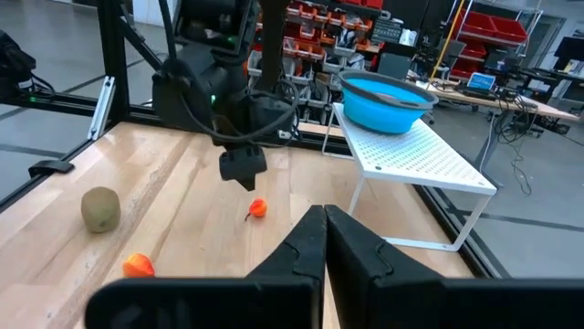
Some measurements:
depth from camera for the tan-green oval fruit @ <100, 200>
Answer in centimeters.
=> It's roughly 41 cm from the lens.
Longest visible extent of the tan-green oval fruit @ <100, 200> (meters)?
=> Looks like 0.06 m.
